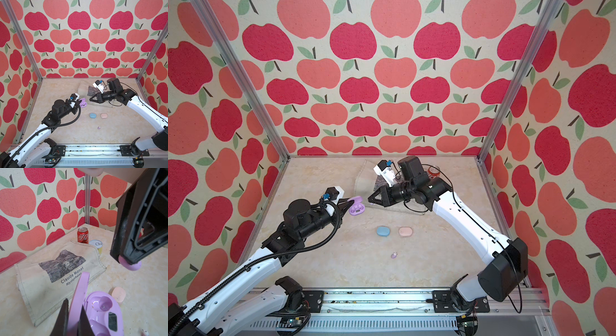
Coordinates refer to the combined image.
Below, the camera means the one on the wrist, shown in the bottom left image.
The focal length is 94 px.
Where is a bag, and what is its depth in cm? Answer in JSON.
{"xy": [41, 284], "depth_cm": 31.6}
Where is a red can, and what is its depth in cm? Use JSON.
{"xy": [82, 236], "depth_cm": 51.8}
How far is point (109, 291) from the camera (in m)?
0.368
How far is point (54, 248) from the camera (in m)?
0.620
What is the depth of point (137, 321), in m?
0.292
